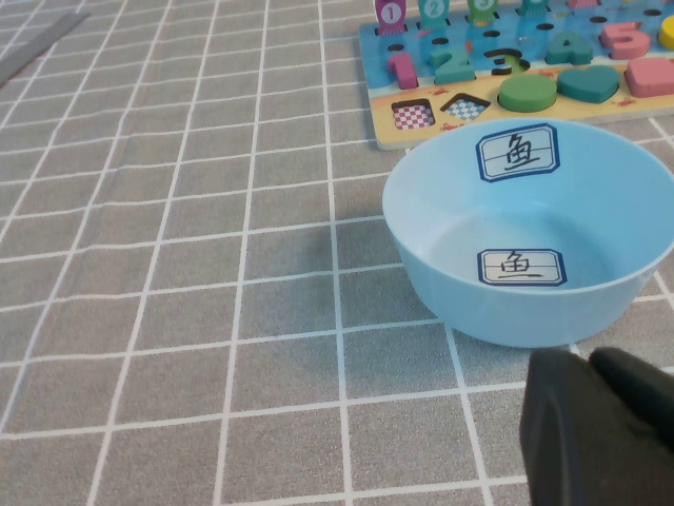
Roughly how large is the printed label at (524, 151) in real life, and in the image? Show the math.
True size ~ 4.1 cm
Endpoints: (478, 159), (557, 146)
Apparent size = sqrt((557 - 478)**2 + (159 - 146)**2) = 80 px
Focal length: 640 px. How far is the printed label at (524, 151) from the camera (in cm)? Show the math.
Distance = focal length * true size / apparent size = 640 * 4.1 / 80 = 32.8 cm
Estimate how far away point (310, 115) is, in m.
0.488
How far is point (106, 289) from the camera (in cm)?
36.5
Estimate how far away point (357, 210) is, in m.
0.388
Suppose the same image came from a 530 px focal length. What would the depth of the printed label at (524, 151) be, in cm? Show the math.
Distance = focal length * true size / apparent size = 530 * 4.1 / 80 = 27.2 cm
